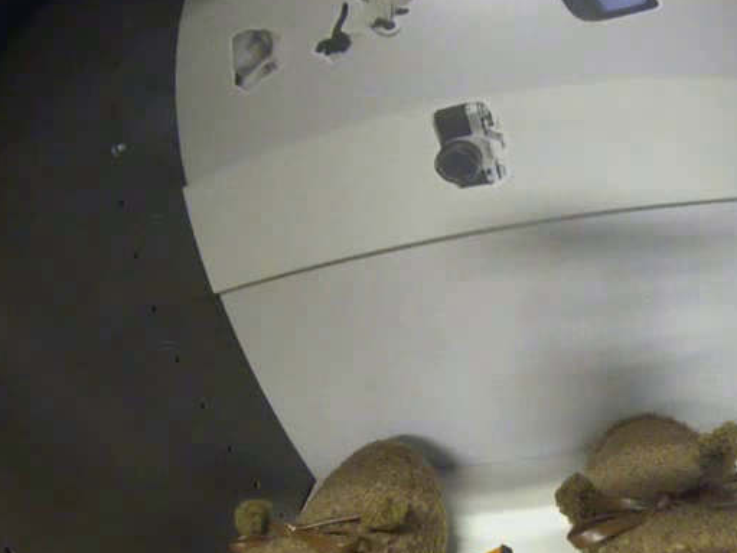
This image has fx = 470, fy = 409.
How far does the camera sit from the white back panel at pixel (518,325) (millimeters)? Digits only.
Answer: 223
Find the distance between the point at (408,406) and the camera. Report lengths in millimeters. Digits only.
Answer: 259
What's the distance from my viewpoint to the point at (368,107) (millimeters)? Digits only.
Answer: 216
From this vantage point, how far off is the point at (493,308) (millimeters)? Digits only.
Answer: 224
